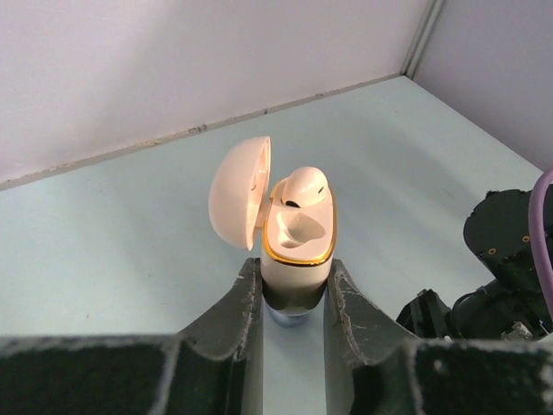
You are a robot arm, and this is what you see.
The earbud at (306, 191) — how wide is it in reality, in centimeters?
1.4 cm
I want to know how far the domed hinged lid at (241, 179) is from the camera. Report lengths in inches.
4.6 in
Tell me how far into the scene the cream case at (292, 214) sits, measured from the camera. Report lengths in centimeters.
12.6 cm
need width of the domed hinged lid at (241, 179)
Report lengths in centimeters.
1.7 cm
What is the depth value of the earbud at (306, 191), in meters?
0.129 m
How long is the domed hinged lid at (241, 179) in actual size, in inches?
1.3 in
